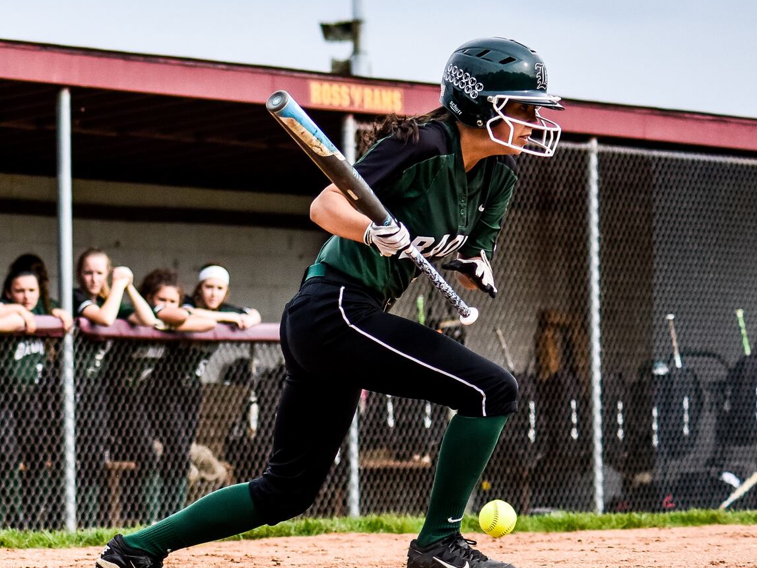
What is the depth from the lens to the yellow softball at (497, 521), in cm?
1000.0
